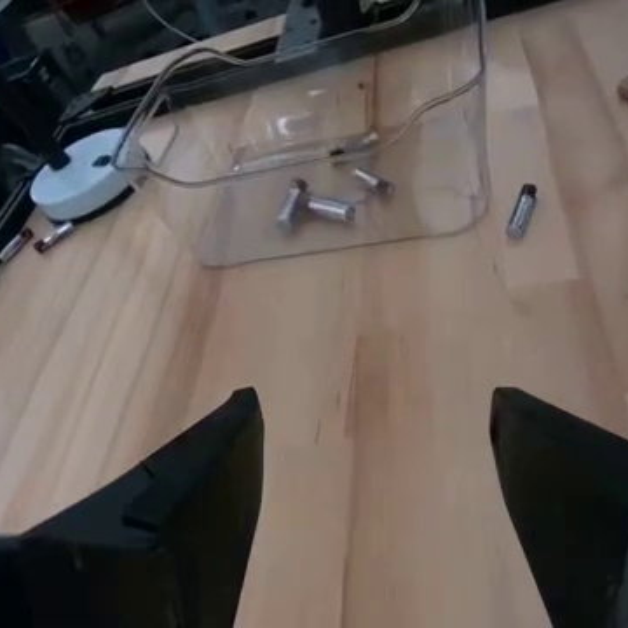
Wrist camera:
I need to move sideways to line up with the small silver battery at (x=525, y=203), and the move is 12.5 centimetres to the right.
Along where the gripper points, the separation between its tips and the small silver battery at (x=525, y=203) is 27.8 centimetres.
